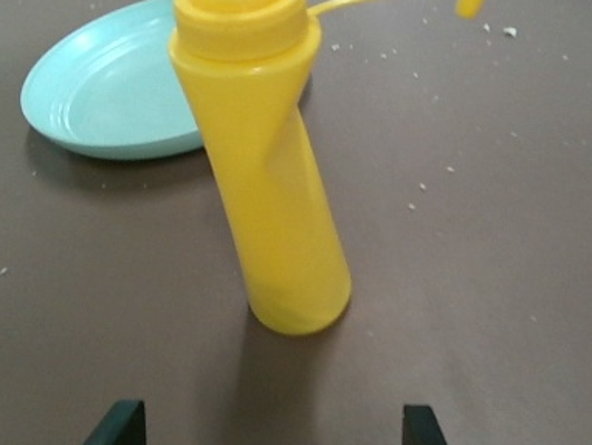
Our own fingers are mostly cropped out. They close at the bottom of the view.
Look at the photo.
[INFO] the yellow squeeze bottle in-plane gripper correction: 0.9 cm left / 10.6 cm up.
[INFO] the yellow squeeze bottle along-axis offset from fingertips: 1.4 cm.
